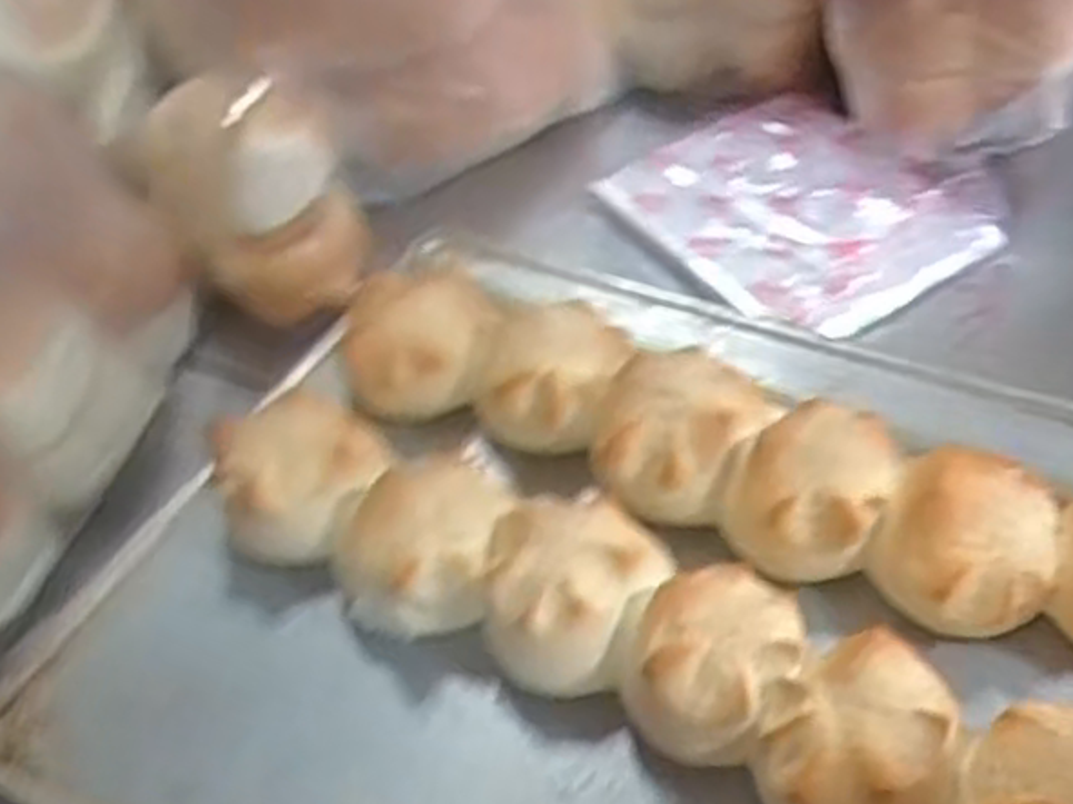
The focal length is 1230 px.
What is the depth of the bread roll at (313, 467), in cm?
55.2
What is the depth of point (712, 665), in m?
0.456
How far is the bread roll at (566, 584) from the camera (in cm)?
50.4
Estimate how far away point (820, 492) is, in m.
0.504
